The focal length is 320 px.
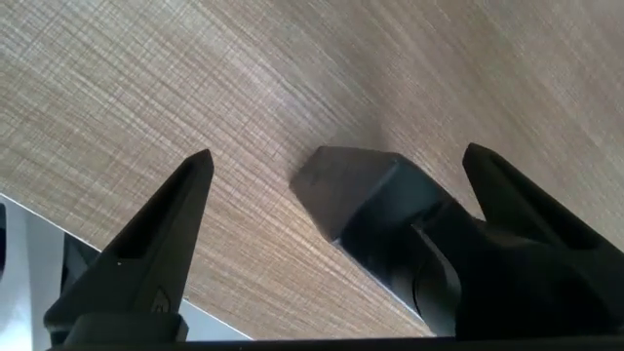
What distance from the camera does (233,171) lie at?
0.181 m

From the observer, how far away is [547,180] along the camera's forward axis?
23.7 centimetres

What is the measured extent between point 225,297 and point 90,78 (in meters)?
0.139

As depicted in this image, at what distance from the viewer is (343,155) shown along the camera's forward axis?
14.5 centimetres

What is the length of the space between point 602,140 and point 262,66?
0.262m

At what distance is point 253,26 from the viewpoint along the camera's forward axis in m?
0.174

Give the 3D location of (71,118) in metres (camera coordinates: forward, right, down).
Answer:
(0.159, -0.121, -0.028)

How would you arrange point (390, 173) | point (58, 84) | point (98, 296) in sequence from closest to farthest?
point (98, 296), point (390, 173), point (58, 84)

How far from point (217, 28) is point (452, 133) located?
0.159 meters

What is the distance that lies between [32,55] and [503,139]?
0.281 metres

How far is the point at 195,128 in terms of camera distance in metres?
0.174

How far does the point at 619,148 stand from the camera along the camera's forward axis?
0.813 ft

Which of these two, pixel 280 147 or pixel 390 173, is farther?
pixel 280 147

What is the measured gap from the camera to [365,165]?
0.117 meters

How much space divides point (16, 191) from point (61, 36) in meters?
0.080

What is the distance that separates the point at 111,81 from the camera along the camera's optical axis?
0.161m

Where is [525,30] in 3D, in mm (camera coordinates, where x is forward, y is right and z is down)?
(213, 145, -96)

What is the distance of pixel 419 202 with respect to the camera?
3.76 inches

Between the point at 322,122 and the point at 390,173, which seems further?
the point at 322,122

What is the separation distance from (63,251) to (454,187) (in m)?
0.729

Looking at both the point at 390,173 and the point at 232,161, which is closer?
the point at 390,173

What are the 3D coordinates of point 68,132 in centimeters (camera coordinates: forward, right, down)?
(15.9, -12.2, -2.1)

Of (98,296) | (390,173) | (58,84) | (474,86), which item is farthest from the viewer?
(474,86)
